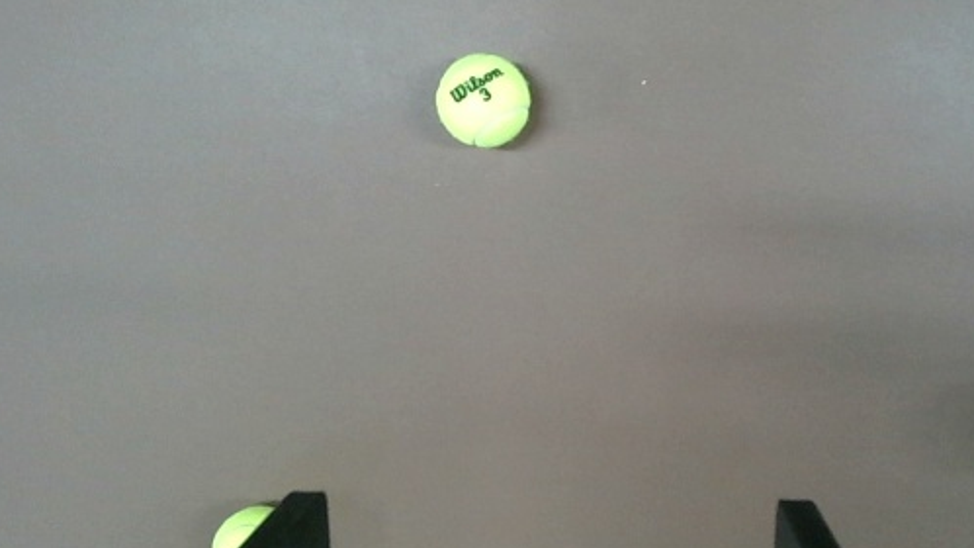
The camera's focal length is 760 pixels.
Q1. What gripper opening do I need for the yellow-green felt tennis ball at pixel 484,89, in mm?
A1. Approx. 67 mm.

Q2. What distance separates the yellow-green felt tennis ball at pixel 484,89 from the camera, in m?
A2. Approx. 0.537 m.

